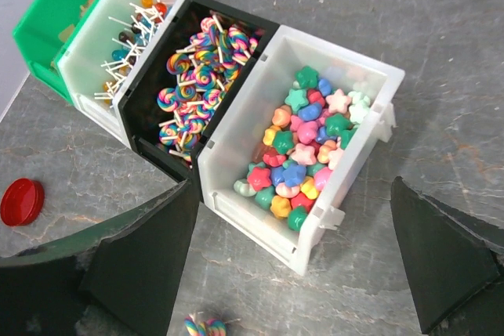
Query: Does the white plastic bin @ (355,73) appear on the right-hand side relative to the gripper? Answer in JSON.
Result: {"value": true}
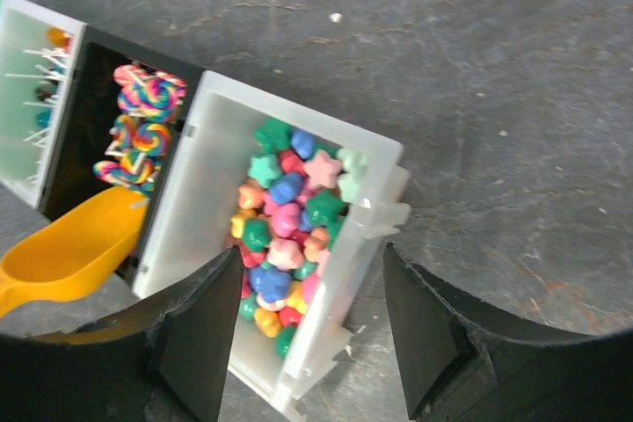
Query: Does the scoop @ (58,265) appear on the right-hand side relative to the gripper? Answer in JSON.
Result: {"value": false}
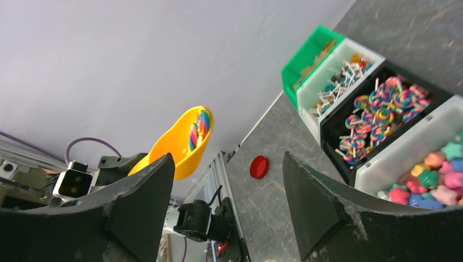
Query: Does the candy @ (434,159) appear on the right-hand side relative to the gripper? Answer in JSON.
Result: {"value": true}
